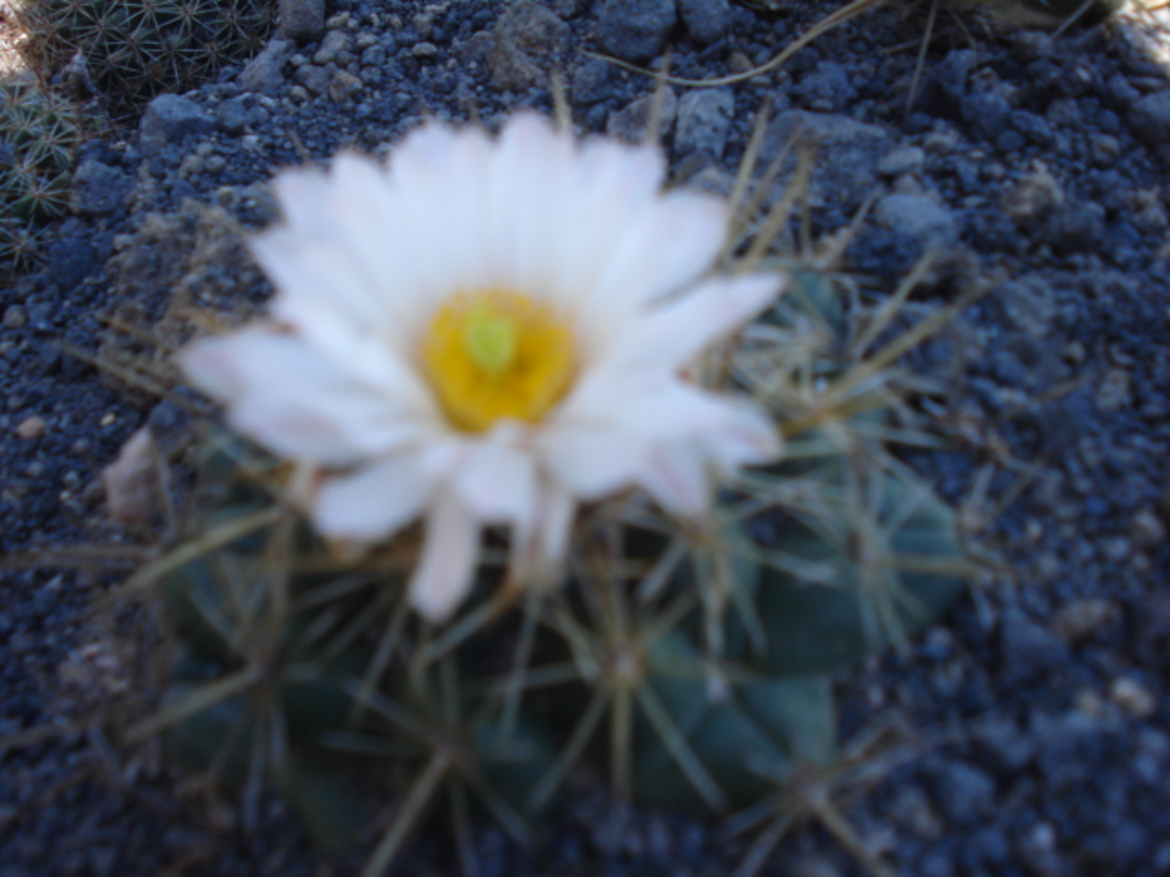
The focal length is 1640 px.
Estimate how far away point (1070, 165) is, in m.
0.20
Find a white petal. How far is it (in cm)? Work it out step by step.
Location: (297, 399)
Opposite edges: (181, 351), (421, 439)
Apparent size = √((421 − 181)² + (439 − 351)²) = 256 px
Physical size ≈ 1.9 cm
Depth = focal length × physical size ÷ apparent size = 1640 × 1.9 ÷ 256 = 12.2 cm
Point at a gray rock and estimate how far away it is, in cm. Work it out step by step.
Location: (832, 152)
Opposite edges: (768, 125), (876, 174)
Apparent size = √((876 − 768)² + (174 − 125)²) = 119 px
Physical size ≈ 1.5 cm
Depth = focal length × physical size ÷ apparent size = 1640 × 1.5 ÷ 119 = 20.7 cm
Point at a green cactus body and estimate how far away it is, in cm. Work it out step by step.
Location: (569, 653)
Opposite edges: (147, 724), (958, 549)
Apparent size = √((958 − 147)² + (724 − 549)²) = 830 px
Physical size ≈ 6.8 cm
Depth = focal length × physical size ÷ apparent size = 1640 × 6.8 ÷ 830 = 13.4 cm
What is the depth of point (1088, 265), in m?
0.18
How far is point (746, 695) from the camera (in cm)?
13.7
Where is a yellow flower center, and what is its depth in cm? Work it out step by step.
Location: (498, 359)
Opposite edges: (423, 357), (573, 359)
Apparent size = √((573 − 423)² + (359 − 357)²) = 150 px
Physical size ≈ 1.2 cm
Depth = focal length × physical size ÷ apparent size = 1640 × 1.2 ÷ 150 = 13.1 cm
